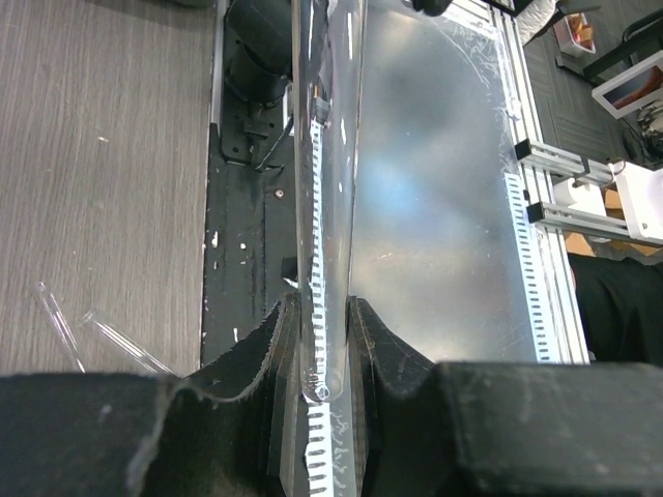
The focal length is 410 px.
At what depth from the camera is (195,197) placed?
0.404m

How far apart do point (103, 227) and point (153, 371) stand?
5.26 inches

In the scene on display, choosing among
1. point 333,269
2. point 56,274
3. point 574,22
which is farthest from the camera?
point 574,22

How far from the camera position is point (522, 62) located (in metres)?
0.802

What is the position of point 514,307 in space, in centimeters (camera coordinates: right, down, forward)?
(26.2, 8.1, 58.4)

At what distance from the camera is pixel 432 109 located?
24.42 inches

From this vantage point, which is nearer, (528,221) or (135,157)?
(135,157)

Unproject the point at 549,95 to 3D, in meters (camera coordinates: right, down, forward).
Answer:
(1.432, -1.022, 2.657)

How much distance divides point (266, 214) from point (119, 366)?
0.197 metres

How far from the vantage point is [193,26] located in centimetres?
45.5

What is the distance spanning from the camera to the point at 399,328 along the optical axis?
0.476 meters

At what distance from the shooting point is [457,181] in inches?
23.67

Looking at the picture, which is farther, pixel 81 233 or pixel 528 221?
pixel 528 221

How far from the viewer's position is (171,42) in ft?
1.433

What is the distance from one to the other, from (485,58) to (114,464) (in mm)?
849

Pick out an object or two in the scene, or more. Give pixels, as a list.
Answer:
- clear glass tube [326, 186]

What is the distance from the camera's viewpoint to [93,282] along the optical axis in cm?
34.1

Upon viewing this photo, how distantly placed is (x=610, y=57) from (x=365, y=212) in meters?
3.398
